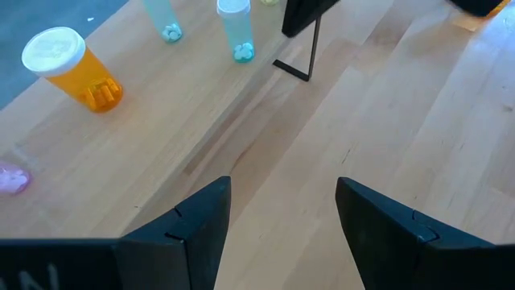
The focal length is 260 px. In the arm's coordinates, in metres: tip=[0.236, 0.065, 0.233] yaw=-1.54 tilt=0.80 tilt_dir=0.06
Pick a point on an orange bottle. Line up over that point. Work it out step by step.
Orange bottle: at (58, 57)
Going straight down, the gripper lands at: (276, 246)
Error right in the image ≈ -0.169 m
Error up in the image ≈ 0.120 m
Image right, in the arm's axes = (cos(yaw), sin(yaw)) = (cos(-1.54), sin(-1.54)) = (0.031, -1.000)
Image up, in the arm's axes = (-sin(yaw), cos(yaw)) = (1.000, 0.031)
Move = error right · image right + error up · image up = -0.169 · (0.031, -1.000) + 0.120 · (1.000, 0.031) = (0.115, 0.173) m
Target = tip + move = (0.236, 0.065) + (0.115, 0.173) = (0.351, 0.238) m
Length of the move = √(0.115² + 0.173²) = 0.208 m
Lined up before the move (within 0.02 m)? 0.208 ≥ 0.02, so no
